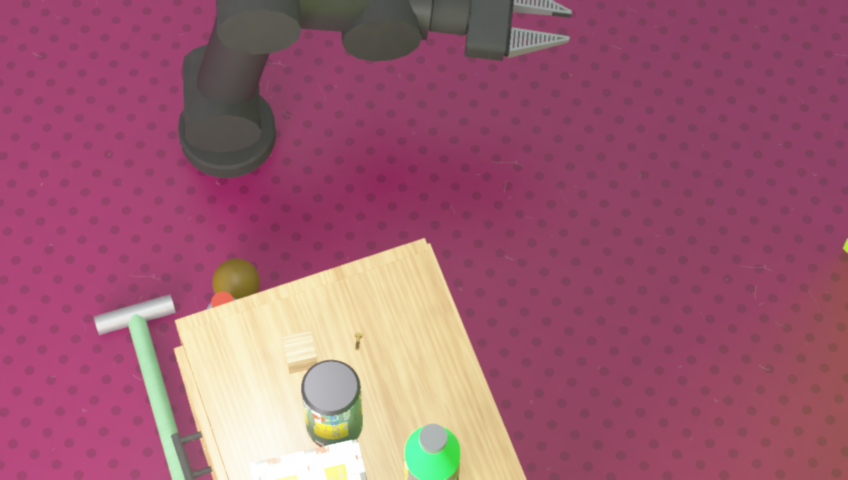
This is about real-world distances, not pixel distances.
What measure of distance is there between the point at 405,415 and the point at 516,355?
490mm

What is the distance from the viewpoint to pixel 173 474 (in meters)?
2.596

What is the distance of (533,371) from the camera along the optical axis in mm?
2686

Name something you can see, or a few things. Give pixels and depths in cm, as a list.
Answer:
- bottle (432, 454): 207.1 cm
- ball (236, 278): 267.3 cm

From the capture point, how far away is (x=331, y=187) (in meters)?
2.808

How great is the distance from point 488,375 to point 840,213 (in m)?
0.572

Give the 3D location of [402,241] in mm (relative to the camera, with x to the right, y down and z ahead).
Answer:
(-31, 2, 2771)

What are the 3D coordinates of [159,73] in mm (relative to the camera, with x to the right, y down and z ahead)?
(-396, -249, 2889)

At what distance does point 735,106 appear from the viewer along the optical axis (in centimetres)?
287.1

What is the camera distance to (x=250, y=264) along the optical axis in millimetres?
2697

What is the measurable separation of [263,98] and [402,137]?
212 mm

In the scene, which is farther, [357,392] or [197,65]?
[197,65]

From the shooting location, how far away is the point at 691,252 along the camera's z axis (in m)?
2.767

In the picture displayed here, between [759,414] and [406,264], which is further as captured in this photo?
[759,414]

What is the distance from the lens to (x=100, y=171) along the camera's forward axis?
2817 mm

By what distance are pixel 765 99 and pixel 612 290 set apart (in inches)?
15.53

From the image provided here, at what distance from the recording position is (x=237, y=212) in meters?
2.790

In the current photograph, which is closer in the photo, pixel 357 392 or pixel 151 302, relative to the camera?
pixel 357 392
